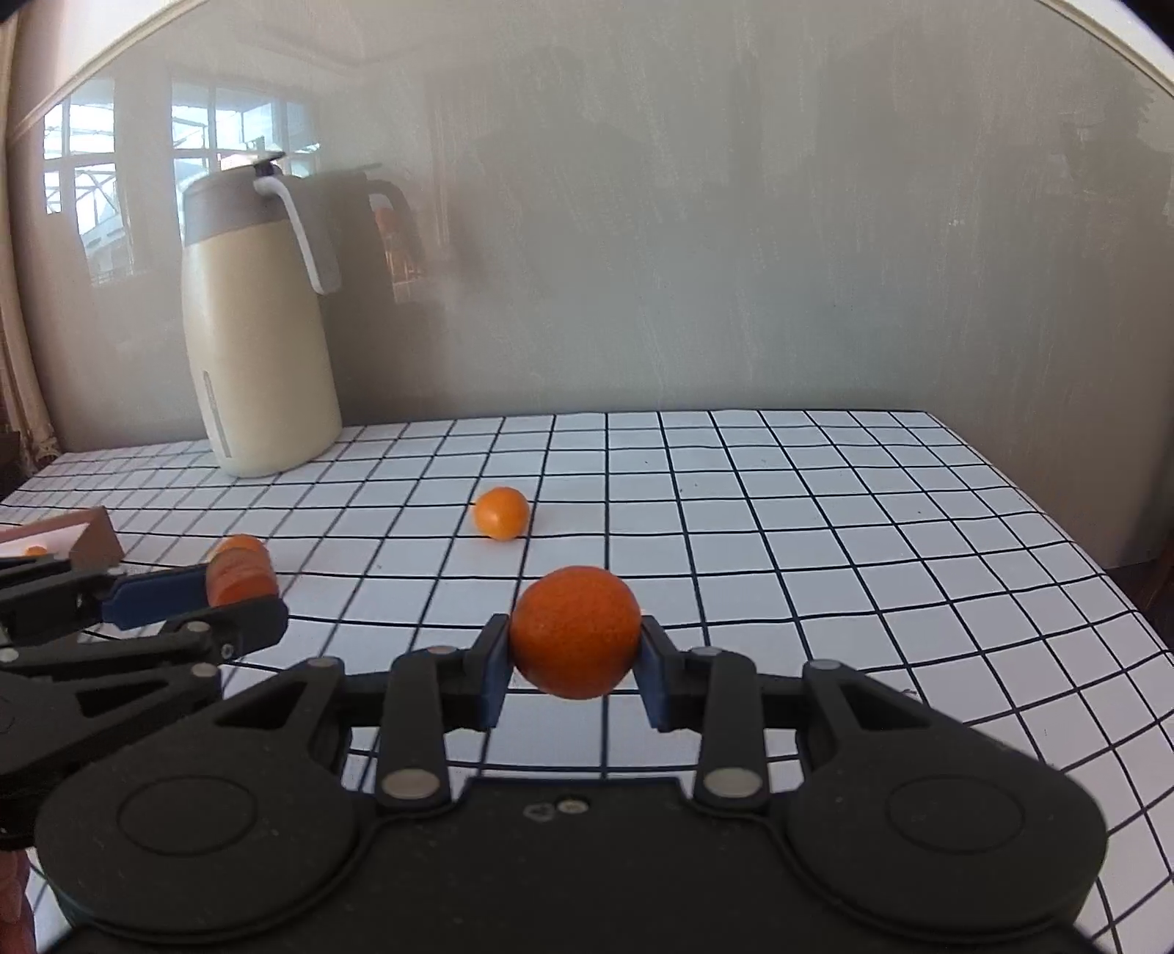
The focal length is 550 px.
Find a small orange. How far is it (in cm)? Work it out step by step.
Pixel: (499, 511)
Opposite edges: (472, 513), (528, 513)
Size in the image = 528 - 472 = 56 px
Real size: about 3.4 cm
Distance from the camera = focal length * real size / size in the image = 550 * 3.4 / 56 = 33.4 cm
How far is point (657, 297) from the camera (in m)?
0.476
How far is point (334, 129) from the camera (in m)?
0.405
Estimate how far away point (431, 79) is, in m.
0.382
